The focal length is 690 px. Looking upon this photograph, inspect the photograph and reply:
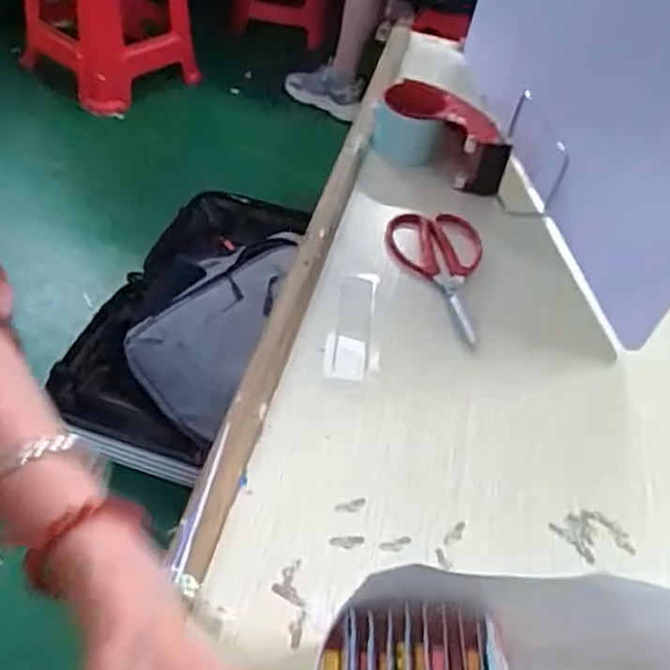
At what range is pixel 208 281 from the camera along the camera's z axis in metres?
1.285

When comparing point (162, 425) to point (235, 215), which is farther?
point (235, 215)

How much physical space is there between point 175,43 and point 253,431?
2018 mm

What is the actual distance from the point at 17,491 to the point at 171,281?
1078mm

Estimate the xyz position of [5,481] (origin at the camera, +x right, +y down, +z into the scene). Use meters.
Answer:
(-0.149, 0.066, 0.309)

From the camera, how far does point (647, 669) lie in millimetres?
407

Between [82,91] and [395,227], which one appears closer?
[395,227]

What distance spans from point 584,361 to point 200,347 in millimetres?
758

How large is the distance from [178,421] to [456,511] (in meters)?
0.779

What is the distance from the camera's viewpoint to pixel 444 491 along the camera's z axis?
51.2cm

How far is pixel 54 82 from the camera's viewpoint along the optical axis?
2257 millimetres

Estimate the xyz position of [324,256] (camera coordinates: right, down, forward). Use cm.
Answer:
(-1.1, -7.6, 66.8)

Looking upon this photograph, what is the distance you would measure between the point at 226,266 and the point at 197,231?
478 millimetres

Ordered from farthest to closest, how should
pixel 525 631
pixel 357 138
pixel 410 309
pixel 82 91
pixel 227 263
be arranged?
pixel 82 91 > pixel 227 263 > pixel 357 138 > pixel 410 309 > pixel 525 631

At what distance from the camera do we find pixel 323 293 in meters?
0.641

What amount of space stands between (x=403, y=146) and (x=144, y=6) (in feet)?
6.634

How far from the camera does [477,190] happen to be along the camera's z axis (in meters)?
0.799

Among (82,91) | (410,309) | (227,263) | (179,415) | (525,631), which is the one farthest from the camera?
(82,91)

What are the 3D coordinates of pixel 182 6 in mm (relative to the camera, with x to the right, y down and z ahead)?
(-531, -1145, 2389)

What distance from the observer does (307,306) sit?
621 millimetres

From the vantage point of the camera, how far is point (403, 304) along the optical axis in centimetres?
64.5

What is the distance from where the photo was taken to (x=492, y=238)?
0.732 meters

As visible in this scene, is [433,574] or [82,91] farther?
[82,91]
